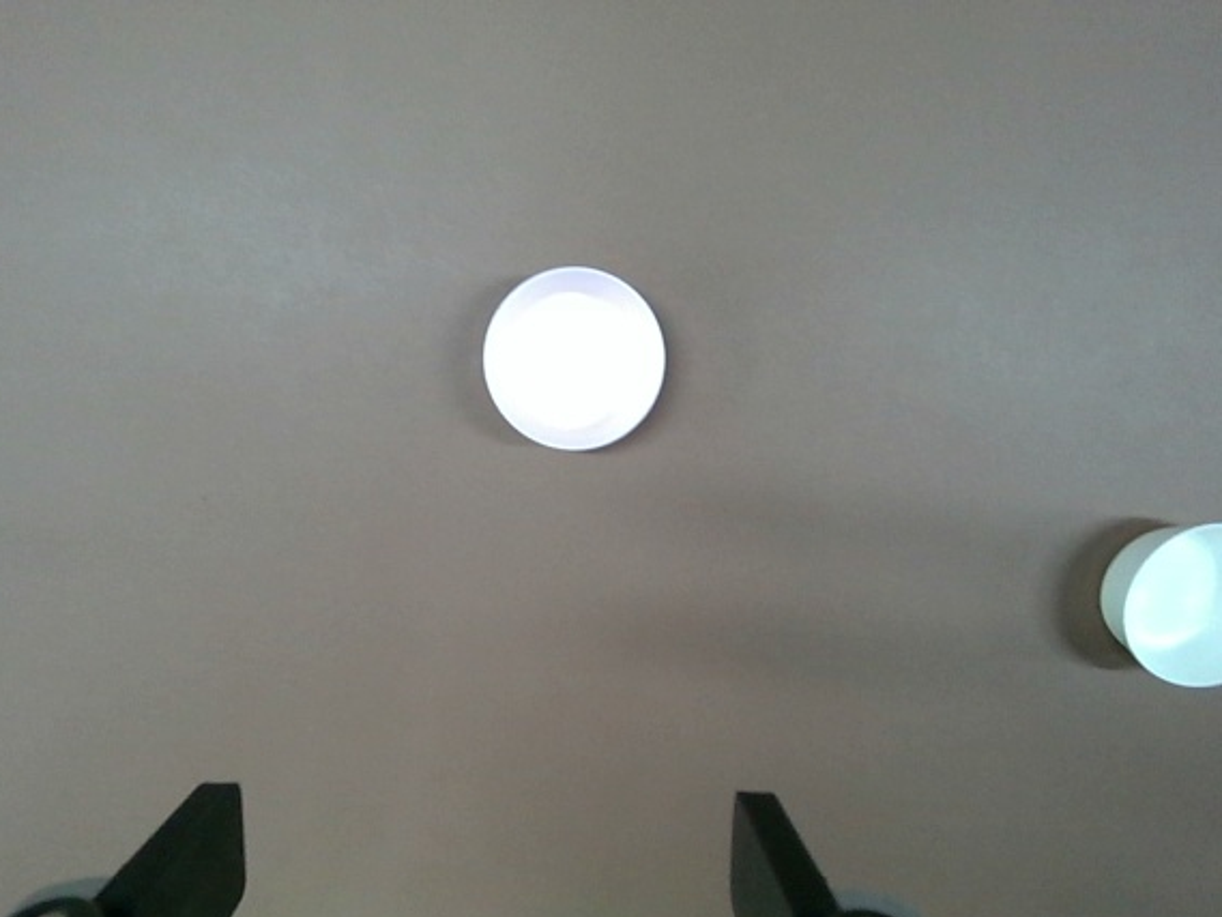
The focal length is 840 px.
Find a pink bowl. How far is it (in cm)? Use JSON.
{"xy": [574, 357], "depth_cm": 58.8}
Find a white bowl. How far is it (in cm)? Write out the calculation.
Position in the image: (1169, 606)
Edge pixels: (1159, 527), (1159, 677)
Span in pixels = 677 - 527 = 150 px
Actual span: about 10.6 cm
Depth = focal length * actual span / span in pixels = 840 * 10.6 / 150 = 59.4 cm
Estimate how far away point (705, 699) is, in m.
0.64
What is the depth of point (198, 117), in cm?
56.9
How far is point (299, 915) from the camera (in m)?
0.67
